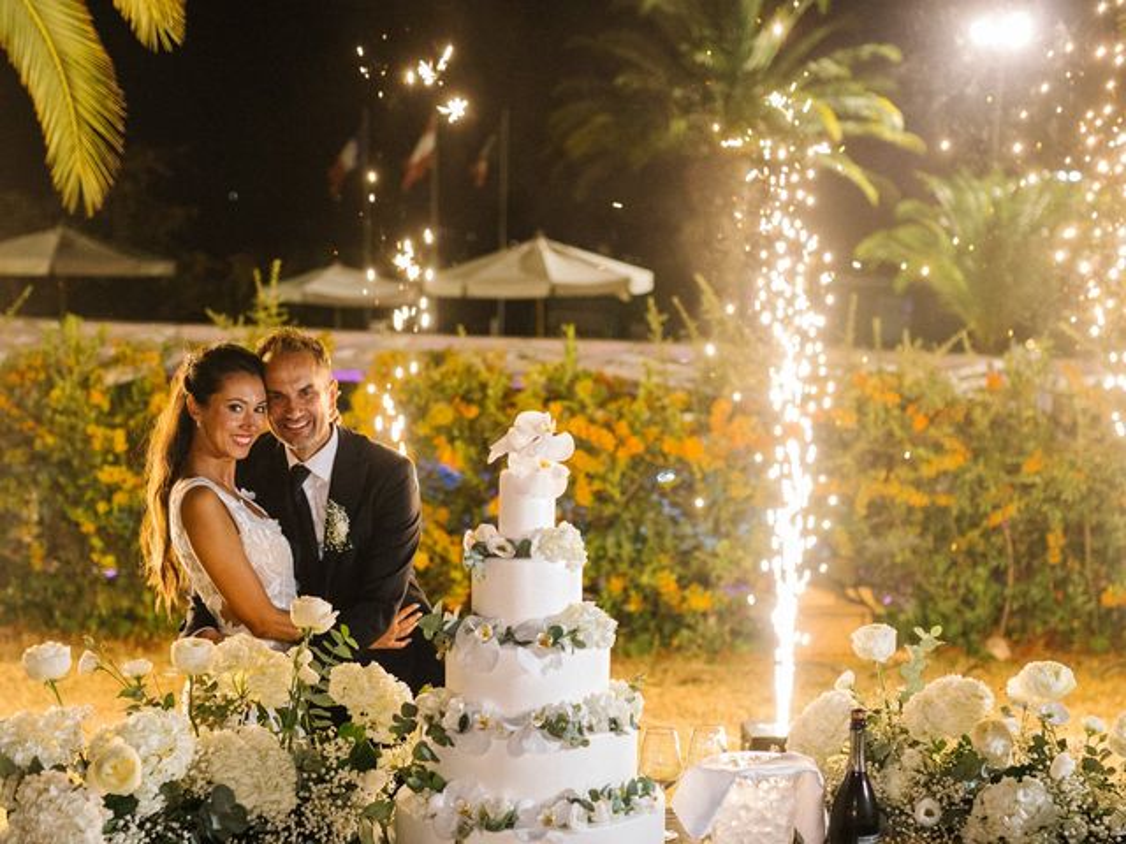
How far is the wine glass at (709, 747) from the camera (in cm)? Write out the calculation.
Edge pixels: (687, 746), (728, 746)
Actual span: about 10.7 cm
Span in pixels = 728 - 687 = 41 px
Focal length: about 1570 px
Distance from the camera = focal length * actual span / span in pixels = 1570 * 10.7 / 41 = 409.7 cm
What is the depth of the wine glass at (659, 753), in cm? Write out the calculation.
Edge pixels: (661, 725), (661, 788)
Actual span: about 16.4 cm
Span in pixels = 788 - 725 = 63 px
Distance from the camera = focal length * actual span / span in pixels = 1570 * 16.4 / 63 = 408.7 cm
